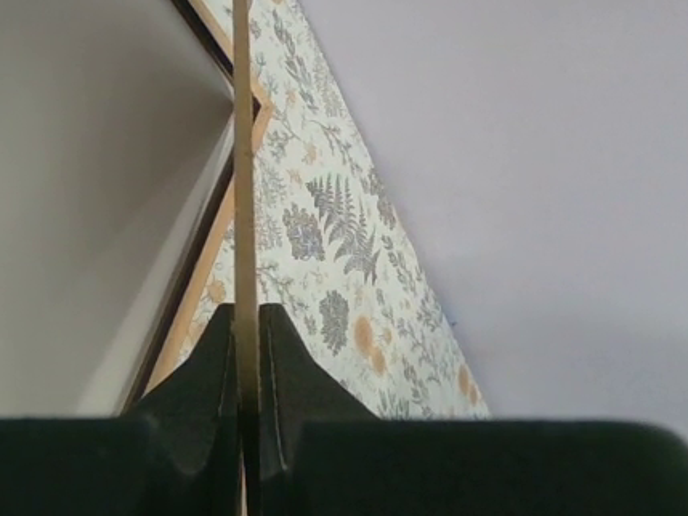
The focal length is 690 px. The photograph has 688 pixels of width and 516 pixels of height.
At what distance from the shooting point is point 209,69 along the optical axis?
534 millimetres

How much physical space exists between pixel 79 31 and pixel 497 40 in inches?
15.63

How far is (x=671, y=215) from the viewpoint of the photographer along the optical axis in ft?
2.430

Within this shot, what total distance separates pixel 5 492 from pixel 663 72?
27.47 inches

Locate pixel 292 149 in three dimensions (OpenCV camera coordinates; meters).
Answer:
(-0.049, -0.100, 0.633)

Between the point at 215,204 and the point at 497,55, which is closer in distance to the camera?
the point at 215,204

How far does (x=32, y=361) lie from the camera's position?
14.28 inches

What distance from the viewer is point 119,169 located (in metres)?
0.435

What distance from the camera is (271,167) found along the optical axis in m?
0.600

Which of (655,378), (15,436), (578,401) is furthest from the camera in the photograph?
(578,401)

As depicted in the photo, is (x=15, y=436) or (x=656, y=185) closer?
(x=15, y=436)

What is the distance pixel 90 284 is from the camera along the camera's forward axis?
1.323ft

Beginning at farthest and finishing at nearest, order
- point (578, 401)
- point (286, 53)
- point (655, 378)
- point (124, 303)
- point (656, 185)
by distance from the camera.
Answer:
point (578, 401) → point (655, 378) → point (656, 185) → point (286, 53) → point (124, 303)

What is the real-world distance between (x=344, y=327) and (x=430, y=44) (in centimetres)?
28.9

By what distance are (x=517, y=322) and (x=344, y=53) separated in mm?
417

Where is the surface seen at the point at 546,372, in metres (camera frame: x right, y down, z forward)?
(0.265, 0.152, 0.963)

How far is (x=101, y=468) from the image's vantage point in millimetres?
32

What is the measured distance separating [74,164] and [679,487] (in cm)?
41.5

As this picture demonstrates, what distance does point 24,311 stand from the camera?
14.19 inches

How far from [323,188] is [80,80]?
30.5cm

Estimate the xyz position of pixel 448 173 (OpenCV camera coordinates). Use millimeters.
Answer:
(113, -94, 779)

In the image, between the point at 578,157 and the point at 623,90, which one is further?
the point at 578,157

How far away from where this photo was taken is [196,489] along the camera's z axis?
4.4 cm
